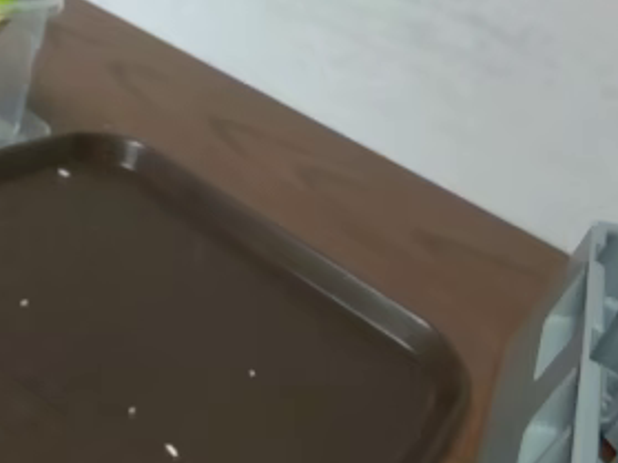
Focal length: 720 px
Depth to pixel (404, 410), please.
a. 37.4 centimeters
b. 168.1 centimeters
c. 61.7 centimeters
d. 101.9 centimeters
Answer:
a. 37.4 centimeters
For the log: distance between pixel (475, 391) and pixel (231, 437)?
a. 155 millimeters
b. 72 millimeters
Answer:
a. 155 millimeters
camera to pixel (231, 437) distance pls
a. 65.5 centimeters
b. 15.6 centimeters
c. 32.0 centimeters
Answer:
c. 32.0 centimeters
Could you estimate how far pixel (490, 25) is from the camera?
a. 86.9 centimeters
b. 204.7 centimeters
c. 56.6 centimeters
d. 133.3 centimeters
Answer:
c. 56.6 centimeters
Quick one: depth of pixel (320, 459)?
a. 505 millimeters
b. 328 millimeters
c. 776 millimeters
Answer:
b. 328 millimeters
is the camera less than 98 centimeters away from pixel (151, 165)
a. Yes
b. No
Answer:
a. Yes
